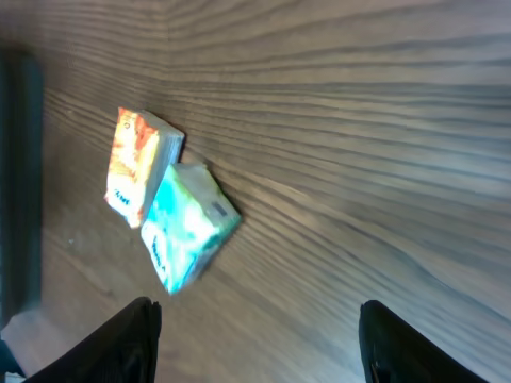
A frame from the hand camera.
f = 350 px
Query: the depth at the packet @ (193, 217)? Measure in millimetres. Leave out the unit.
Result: 198
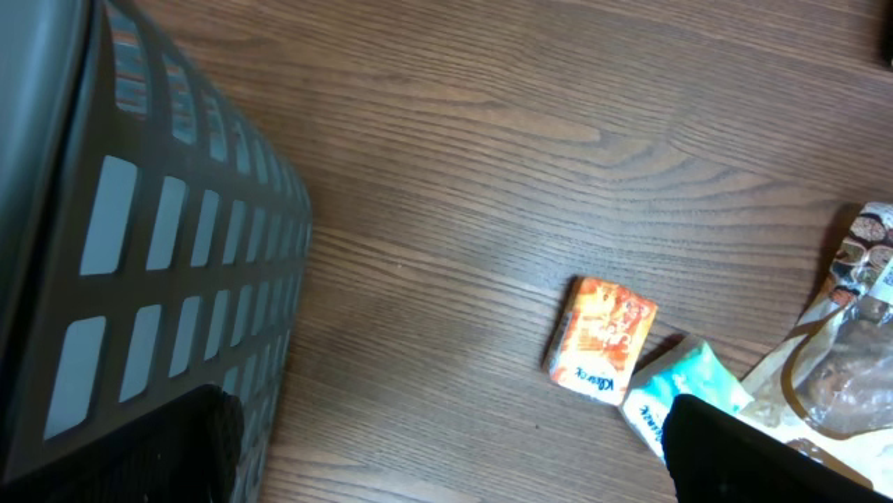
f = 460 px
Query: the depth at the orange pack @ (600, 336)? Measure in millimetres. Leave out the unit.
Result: 305
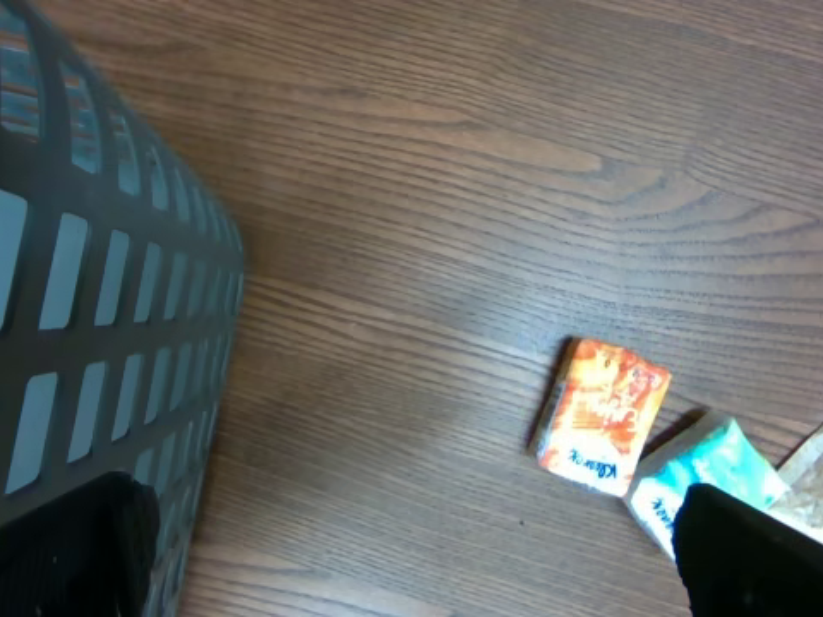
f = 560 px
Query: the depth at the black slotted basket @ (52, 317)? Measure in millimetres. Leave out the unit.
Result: 123
